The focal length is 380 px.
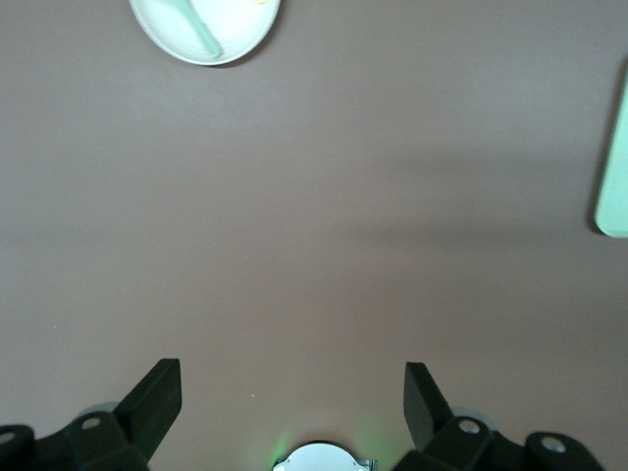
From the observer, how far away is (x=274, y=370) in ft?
2.208

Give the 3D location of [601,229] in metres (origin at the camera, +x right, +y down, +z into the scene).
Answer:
(0.426, -0.016, 0.565)

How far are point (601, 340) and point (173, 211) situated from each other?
28.72 inches

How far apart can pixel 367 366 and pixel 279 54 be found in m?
0.516

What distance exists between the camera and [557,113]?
528 millimetres

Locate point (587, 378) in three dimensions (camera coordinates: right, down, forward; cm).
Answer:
(46.3, 23.7, 64.5)

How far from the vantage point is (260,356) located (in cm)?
66.6

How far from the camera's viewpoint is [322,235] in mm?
596

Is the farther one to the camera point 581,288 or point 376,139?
point 581,288

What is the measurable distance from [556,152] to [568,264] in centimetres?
17.7

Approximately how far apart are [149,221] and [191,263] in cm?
9.4

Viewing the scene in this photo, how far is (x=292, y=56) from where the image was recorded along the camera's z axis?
0.525 m

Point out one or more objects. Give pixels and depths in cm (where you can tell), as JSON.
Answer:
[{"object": "spoon", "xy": [197, 27], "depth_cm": 51.4}, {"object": "tray", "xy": [615, 187]}, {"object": "plate", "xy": [231, 33], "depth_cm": 52.1}]

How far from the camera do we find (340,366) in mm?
664

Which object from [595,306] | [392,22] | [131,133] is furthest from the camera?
[595,306]

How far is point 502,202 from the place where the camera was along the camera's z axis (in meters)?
0.568

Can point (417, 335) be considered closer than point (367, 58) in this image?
No

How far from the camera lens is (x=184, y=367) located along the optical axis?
0.682 m
